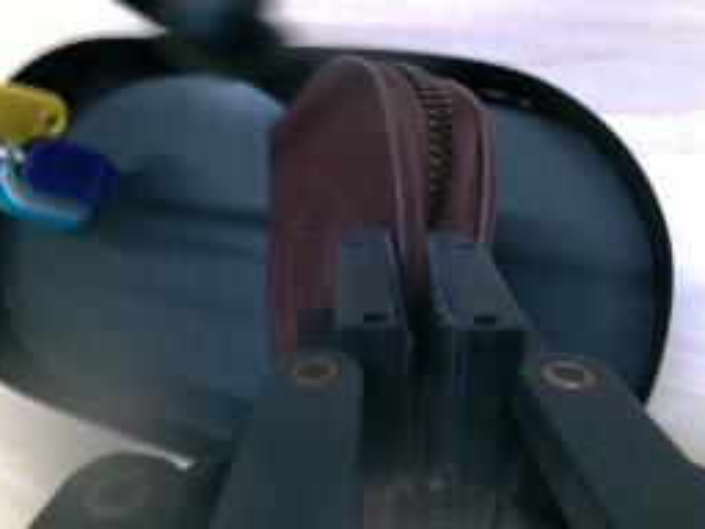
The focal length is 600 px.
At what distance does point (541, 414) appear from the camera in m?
0.067

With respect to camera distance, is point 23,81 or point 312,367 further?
point 23,81

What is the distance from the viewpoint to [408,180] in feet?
0.374

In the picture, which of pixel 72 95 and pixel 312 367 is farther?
pixel 72 95

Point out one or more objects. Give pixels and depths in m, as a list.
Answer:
- tray [596,254]: 0.198 m
- tags [28,161]: 0.220 m

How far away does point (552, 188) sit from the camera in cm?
20.4

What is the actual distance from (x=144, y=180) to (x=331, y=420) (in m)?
0.227

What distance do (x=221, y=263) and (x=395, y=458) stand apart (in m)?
0.178

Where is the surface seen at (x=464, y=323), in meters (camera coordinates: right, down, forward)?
(0.015, 0.008, 0.079)

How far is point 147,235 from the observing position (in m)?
0.262

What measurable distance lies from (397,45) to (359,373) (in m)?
0.187

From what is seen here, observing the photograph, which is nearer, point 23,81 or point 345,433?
point 345,433

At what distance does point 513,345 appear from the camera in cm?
7.9

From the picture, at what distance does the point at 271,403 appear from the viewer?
2.67 inches

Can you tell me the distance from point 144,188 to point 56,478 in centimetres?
13.5

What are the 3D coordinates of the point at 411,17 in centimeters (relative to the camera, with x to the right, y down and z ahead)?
(2.3, -9.6, 22.9)

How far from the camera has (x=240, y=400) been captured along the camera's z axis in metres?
0.238

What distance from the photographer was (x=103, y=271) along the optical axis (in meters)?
0.269
